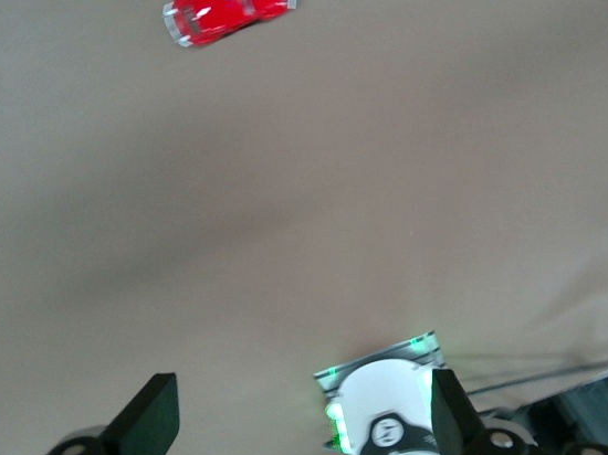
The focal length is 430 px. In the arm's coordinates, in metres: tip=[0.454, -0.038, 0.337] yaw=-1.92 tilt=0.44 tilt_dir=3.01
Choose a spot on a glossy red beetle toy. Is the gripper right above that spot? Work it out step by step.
Glossy red beetle toy: pixel (211, 12)
Spot straight below the gripper: (289, 118)
Error right in the image ≈ -0.062 m
Error up in the image ≈ 0.107 m
Image right, in the arm's axes = (cos(yaw), sin(yaw)) = (cos(-1.92), sin(-1.92)) = (-0.342, -0.940)
Image up, in the arm's axes = (-sin(yaw), cos(yaw)) = (0.940, -0.342)
Move = error right * image right + error up * image up = -0.062 * (-0.342, -0.940) + 0.107 * (0.940, -0.342) = (0.122, 0.022) m
Target = tip + move = (0.454, -0.038) + (0.122, 0.022) = (0.576, -0.016) m
Length of the move = sqrt(0.122^2 + 0.022^2) = 0.124 m
Lined up (within 0.02 m)? 0.124 >= 0.02, so no
